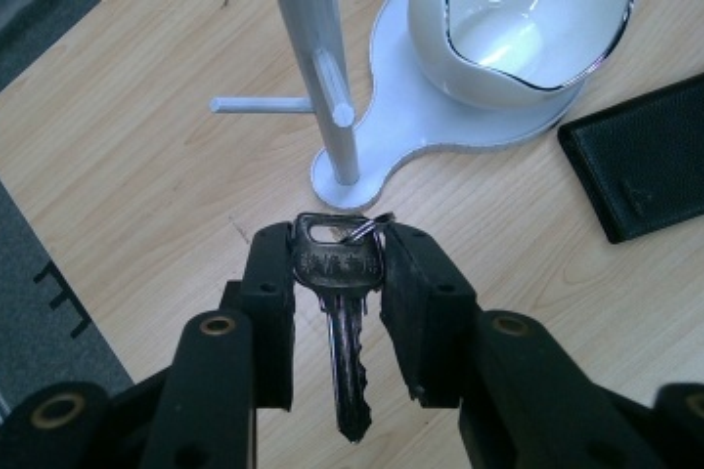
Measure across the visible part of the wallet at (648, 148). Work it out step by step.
Actual size ≈ 9.1 cm
Edges: (631, 101), (675, 222)
Size in pixels = √((675 − 631)² + (222 − 101)²) = 129 px
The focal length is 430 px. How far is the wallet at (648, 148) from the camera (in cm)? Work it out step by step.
Distance = focal length × actual size ÷ size in pixels = 430 × 9.1 ÷ 129 = 30.3 cm
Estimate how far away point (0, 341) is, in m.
1.099
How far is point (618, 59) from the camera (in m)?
0.324
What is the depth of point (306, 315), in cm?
33.4
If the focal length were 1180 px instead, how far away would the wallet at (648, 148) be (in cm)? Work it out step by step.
Distance = focal length × actual size ÷ size in pixels = 1180 × 9.1 ÷ 129 = 83.2 cm
